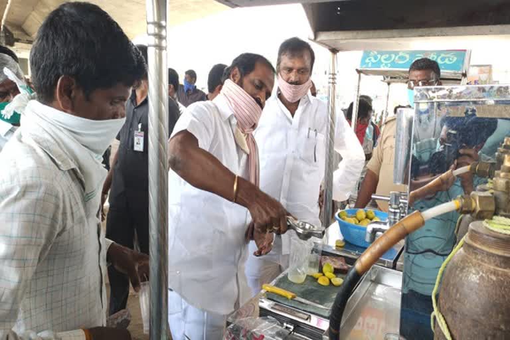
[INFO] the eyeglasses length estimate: 147 mm.
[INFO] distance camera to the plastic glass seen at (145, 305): 1150 mm.
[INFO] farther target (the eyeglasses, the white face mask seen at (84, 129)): The eyeglasses.
